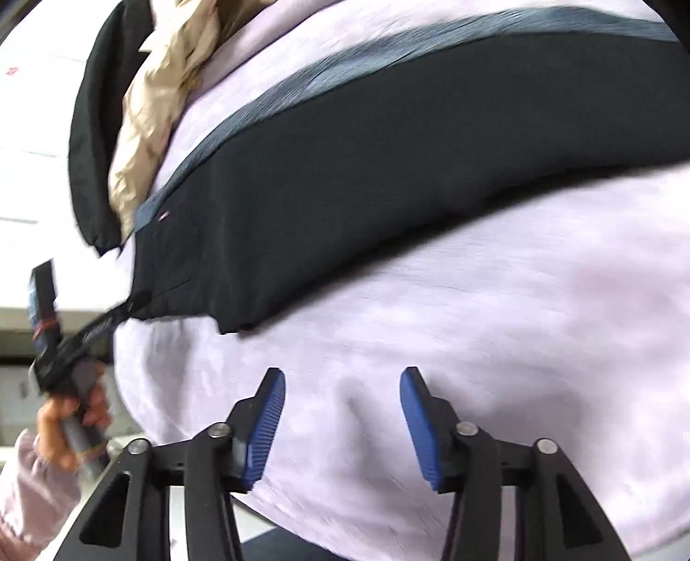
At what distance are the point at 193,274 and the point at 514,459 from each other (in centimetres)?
31.1

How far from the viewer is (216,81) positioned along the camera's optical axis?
1.129 feet

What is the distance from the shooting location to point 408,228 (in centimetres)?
15.6

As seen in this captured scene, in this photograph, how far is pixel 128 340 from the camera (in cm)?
42.6

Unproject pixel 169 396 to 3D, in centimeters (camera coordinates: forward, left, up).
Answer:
(30.9, 23.8, -15.2)

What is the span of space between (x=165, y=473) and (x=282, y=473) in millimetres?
161

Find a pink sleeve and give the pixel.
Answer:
(19, 511)

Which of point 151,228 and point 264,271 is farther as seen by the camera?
point 151,228

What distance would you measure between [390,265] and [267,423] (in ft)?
0.365

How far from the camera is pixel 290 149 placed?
7.88 inches

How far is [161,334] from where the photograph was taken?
0.336 meters

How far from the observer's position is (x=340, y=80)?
0.180 meters

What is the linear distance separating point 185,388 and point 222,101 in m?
0.390

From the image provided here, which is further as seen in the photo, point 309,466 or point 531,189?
point 309,466

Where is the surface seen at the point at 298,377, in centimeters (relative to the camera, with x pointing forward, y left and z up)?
(19.1, 3.3, -6.8)

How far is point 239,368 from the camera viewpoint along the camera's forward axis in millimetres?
228

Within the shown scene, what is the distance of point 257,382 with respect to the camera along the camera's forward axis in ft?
0.700

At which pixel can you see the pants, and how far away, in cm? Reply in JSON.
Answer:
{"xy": [395, 171], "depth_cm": 15.2}

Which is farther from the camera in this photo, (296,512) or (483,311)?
(296,512)
